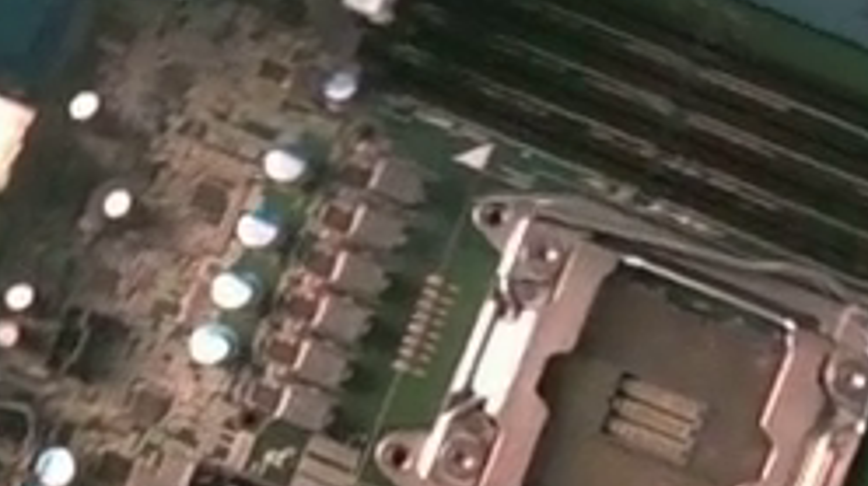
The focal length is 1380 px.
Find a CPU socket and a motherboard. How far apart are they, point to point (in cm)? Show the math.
CPU socket: at (663, 403), depth ≈ 29.6 cm
Motherboard: at (568, 421), depth ≈ 29.4 cm
Gap in the image plane ≈ 2.1 cm
Depth gap = 29.6 − 29.4 = 0.2 cm
Straight-line distance = √(gap in the image plane² + depth gap²) = √(2.1² + 0.2²) = 2.1 cm
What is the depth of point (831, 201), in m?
0.293
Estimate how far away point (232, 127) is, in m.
0.299
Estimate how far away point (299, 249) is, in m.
0.298
